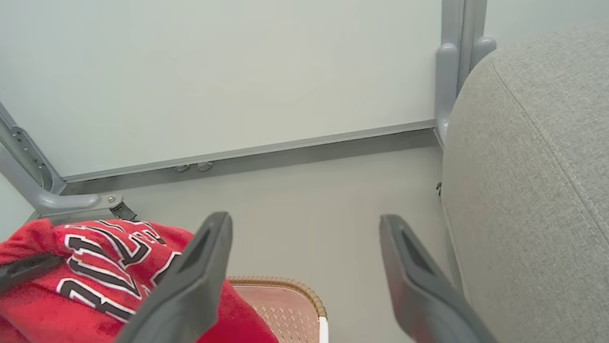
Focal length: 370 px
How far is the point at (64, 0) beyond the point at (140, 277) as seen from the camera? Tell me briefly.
Around 423 millimeters, I think.
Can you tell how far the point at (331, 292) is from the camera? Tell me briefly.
599 millimeters.
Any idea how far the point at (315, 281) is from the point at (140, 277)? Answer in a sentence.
That's roughly 407 millimeters.
